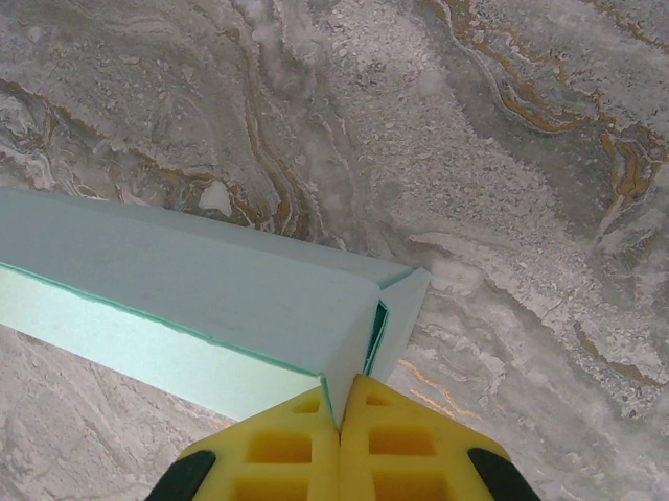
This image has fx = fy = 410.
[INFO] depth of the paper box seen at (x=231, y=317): 3.6 inches.
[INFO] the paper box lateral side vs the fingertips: Left.
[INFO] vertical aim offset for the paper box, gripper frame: Up by 0.7 inches.
